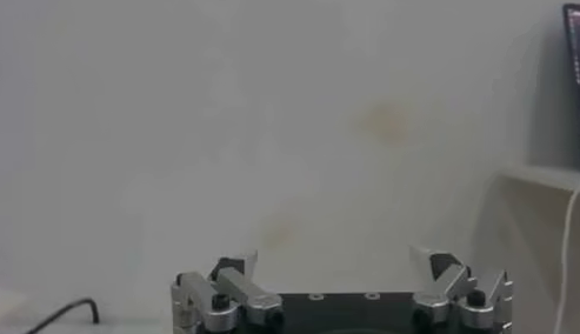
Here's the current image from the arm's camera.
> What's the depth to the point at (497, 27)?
Roughly 23.1 in from the viewpoint.
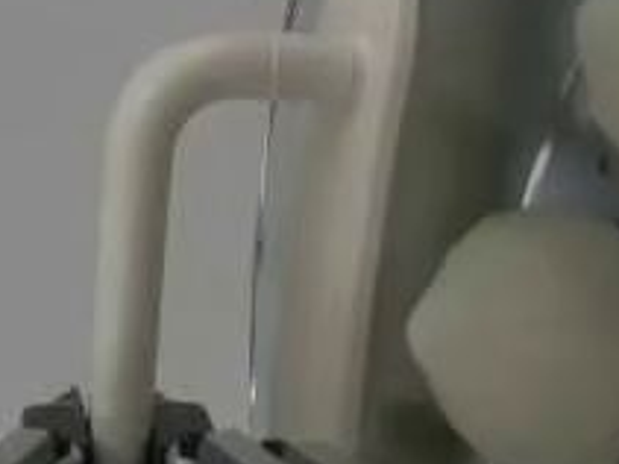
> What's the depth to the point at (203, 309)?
Roughly 21.3 in from the viewpoint.
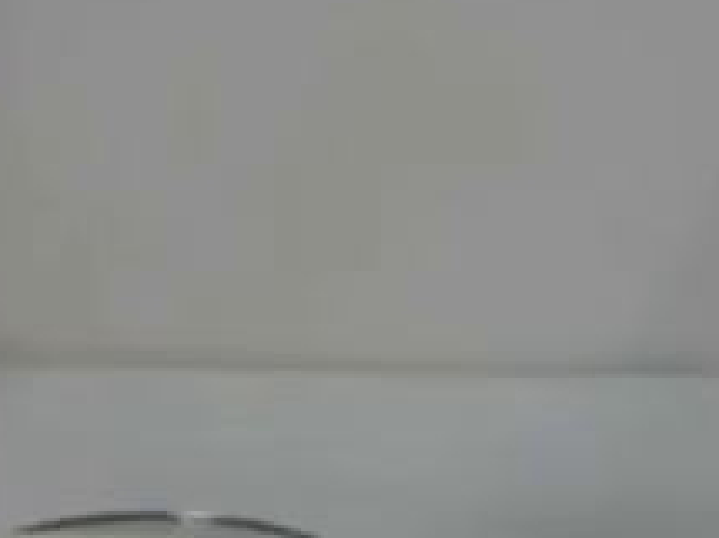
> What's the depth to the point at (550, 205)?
Roughly 26.2 in from the viewpoint.
